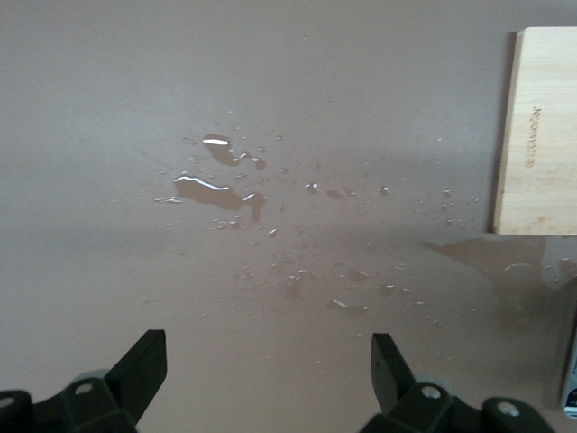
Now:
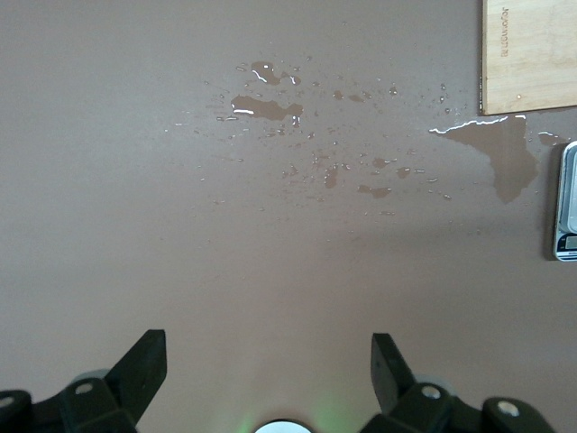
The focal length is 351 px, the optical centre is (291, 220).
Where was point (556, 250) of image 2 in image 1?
[565, 404]
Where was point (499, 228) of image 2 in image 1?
[496, 366]
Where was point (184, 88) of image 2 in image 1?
[113, 157]
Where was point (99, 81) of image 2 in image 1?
[0, 134]
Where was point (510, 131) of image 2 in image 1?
[524, 255]
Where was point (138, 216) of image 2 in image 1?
[44, 307]
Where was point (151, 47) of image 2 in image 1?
[72, 99]
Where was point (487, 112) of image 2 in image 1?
[499, 232]
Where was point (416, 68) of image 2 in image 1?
[417, 165]
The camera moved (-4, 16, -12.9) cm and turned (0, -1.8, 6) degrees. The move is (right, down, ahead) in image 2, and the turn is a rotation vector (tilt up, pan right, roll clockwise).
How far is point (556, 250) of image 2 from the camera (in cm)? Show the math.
In image 1: (565, 404)
Lens distortion: small
Corrected for the turn = (565, 404) rotated by (0, 1.8, -6) degrees = (602, 378)
Parallax in y = 378 - 250 = 128 px
Pixels from centre = 378 - 220 = 158 px
Depth = (focal length * move down - pixels from centre * move ahead) / parallax = (351 * 16 - 158 * (-12.9)) / 128 = (5616 - (-2038.2)) / 128 = 7654.2 / 128 = 59.8 cm
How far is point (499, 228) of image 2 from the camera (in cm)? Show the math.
In image 1: (496, 366)
Lens distortion: small
Corrected for the turn = (496, 366) rotated by (0, 1.8, -6) degrees = (526, 346)
Parallax in y = 346 - 228 = 118 px
Pixels from centre = 346 - 220 = 126 px
Depth = (focal length * move down - pixels from centre * move ahead) / parallax = (351 * 16 - 126 * (-12.9)) / 118 = (5616 - (-1625.4)) / 118 = 7241.4 / 118 = 61.4 cm
